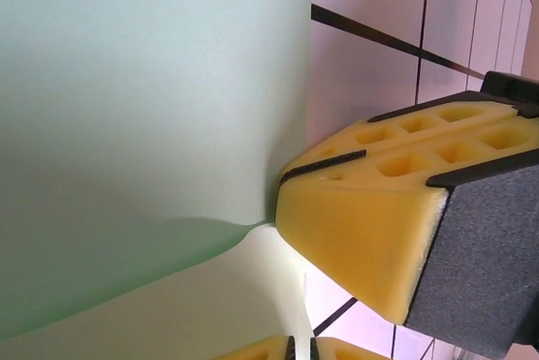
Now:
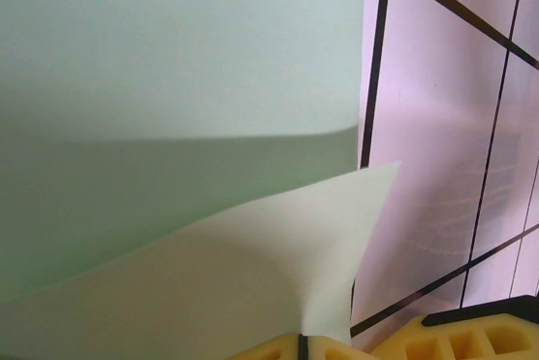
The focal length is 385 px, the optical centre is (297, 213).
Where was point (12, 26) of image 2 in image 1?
out of view
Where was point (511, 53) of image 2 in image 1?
[423, 60]
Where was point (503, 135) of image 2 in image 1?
hidden
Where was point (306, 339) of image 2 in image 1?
on the gripper
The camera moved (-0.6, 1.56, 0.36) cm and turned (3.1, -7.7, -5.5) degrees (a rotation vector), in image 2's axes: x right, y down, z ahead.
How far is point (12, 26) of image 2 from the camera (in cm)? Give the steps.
Same point in image 1: out of view, so can't triangulate
Estimated depth ≈ 4.4 cm
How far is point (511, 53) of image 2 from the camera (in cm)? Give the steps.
Same point in image 1: (423, 60)
Lens distortion: small
Without the rotation = (423, 60) rotated by (-3.1, 7.7, 5.5) degrees = (494, 91)
Parallax in y = 91 − 53 = 38 px
Pixels from centre = 91 − 213 = -122 px
Depth = (focal length × move down − pixels from centre × move ahead) ÷ parallax = (385 × 1.56 − (-122) × 0.36) ÷ 38 = (600.6 − (-43.92)) ÷ 38 = 644.52 ÷ 38 = 17.0 cm
